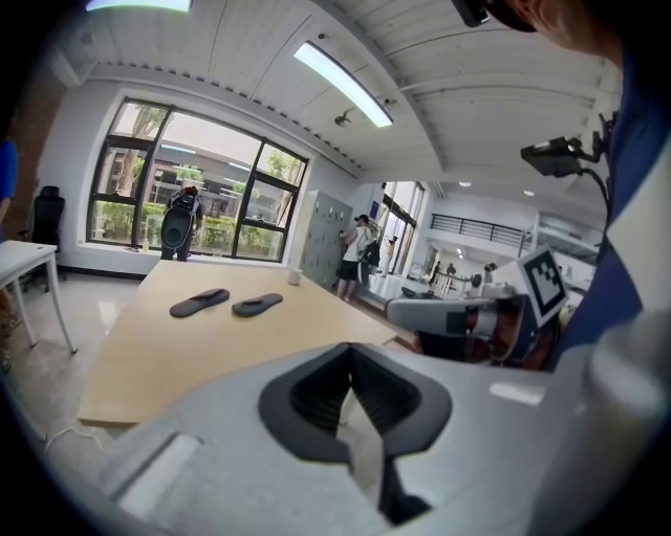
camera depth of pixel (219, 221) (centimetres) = 216.3
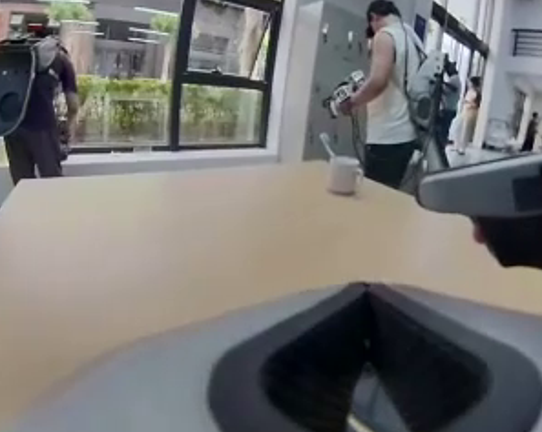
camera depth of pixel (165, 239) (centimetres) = 49.9
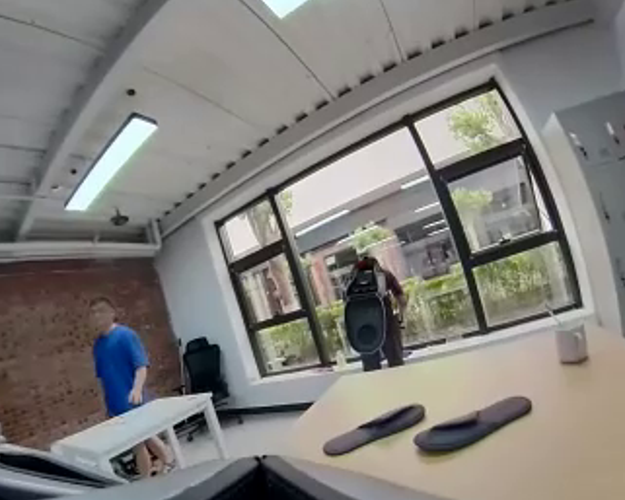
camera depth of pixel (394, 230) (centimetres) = 295.1
